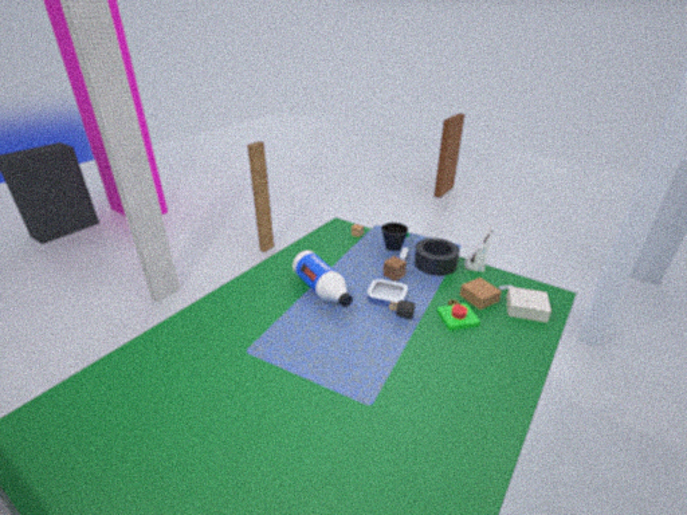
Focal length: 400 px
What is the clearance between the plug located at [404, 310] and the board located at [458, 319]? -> 5.1 centimeters.
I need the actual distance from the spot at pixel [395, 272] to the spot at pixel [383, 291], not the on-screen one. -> 6.4 centimeters.
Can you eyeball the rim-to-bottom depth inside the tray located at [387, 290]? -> 1.2 centimeters.
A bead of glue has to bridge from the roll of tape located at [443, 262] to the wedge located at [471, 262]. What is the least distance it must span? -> 2.1 centimeters.
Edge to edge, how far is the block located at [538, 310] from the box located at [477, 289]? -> 1.8 centimeters.
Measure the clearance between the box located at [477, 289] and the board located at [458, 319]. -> 2.2 centimeters.
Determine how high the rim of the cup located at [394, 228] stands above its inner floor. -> 5.7 centimeters.
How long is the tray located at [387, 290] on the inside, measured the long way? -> 6.7 centimeters.
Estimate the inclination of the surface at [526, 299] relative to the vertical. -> 89°.
